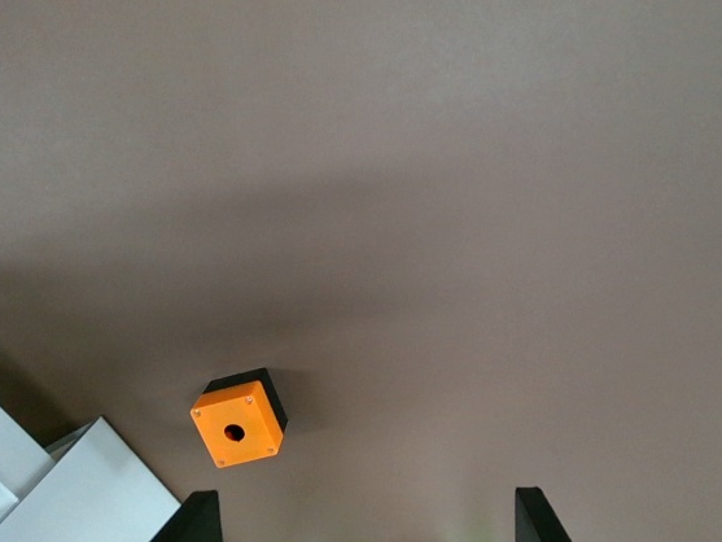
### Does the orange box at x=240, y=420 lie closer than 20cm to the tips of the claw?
No

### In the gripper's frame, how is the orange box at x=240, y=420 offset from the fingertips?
15.5cm left, then 9.5cm down, then 35.6cm forward

